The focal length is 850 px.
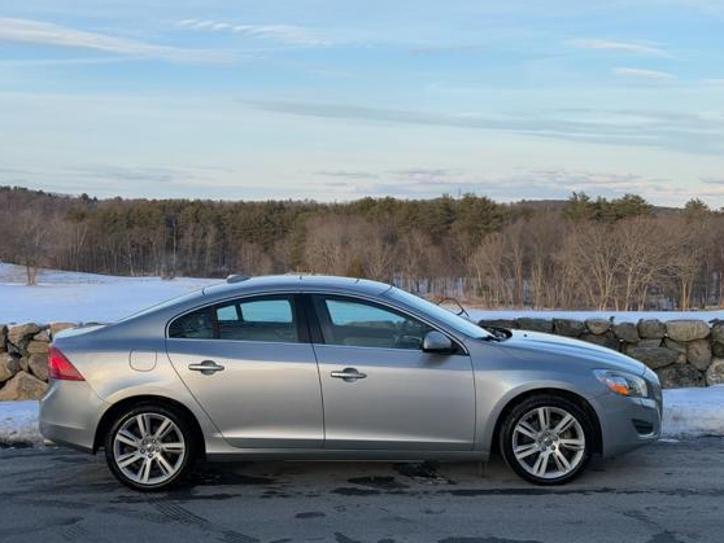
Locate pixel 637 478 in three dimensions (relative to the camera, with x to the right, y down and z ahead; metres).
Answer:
(2.08, 1.57, 6.44)

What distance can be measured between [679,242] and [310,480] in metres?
74.6

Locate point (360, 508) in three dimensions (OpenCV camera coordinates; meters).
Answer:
(-0.01, 1.60, 5.71)

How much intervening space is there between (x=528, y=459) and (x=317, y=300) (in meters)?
1.95

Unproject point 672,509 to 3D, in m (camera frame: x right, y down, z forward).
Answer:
(2.08, 1.60, 5.70)

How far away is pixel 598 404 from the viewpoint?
6.24 m

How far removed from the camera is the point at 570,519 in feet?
18.0

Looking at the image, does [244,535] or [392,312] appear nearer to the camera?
[244,535]

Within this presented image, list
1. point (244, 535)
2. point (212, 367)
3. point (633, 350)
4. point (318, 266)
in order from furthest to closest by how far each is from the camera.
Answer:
point (318, 266) > point (633, 350) > point (212, 367) > point (244, 535)

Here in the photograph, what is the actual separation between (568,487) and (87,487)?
3.53 meters

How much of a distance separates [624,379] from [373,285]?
2044 mm

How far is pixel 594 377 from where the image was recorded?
20.6ft

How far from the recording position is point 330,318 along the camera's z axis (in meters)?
6.32

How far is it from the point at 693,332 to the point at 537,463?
504cm

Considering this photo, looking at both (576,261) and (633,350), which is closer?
(633,350)

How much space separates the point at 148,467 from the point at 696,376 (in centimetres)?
702

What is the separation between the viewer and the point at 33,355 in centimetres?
974

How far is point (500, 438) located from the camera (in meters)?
6.21

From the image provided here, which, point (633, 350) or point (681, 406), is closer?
point (681, 406)

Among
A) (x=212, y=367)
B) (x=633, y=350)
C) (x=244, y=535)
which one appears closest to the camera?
(x=244, y=535)

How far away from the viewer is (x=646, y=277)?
237ft

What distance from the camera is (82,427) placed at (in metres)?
6.09

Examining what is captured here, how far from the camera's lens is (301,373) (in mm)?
6083
